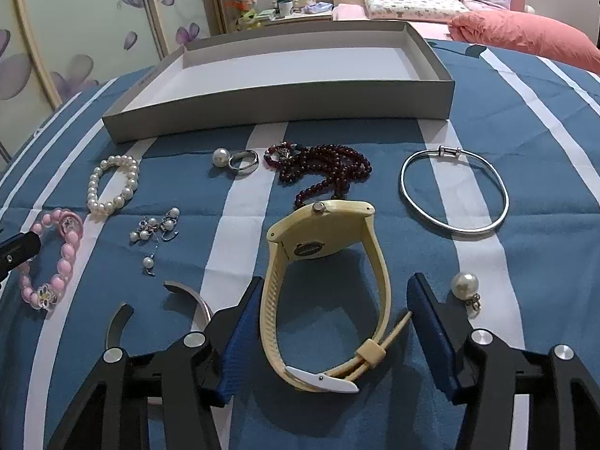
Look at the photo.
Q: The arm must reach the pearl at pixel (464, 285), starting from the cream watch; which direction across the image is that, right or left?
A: right
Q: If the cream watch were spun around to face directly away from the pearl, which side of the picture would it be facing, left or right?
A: left
